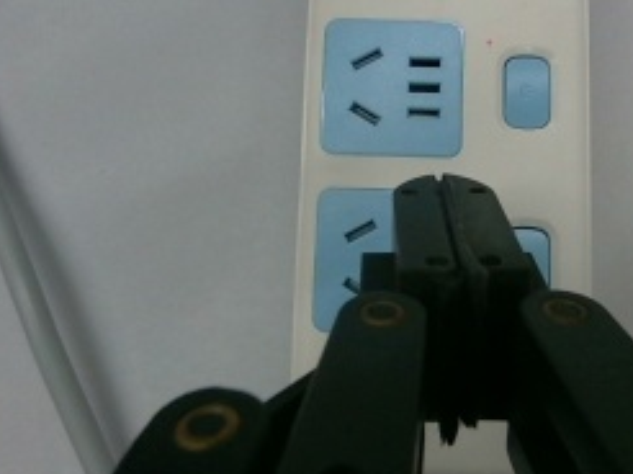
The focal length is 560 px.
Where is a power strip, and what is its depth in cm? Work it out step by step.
Position in the image: (449, 24)
Edges: (304, 124), (587, 124)
Size in the image = 587 - 304 = 283 px
Real size: about 6.9 cm
Depth = focal length * real size / size in the image = 560 * 6.9 / 283 = 13.7 cm
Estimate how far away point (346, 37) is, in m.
0.139
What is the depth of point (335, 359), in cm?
6.3
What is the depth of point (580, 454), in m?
0.056
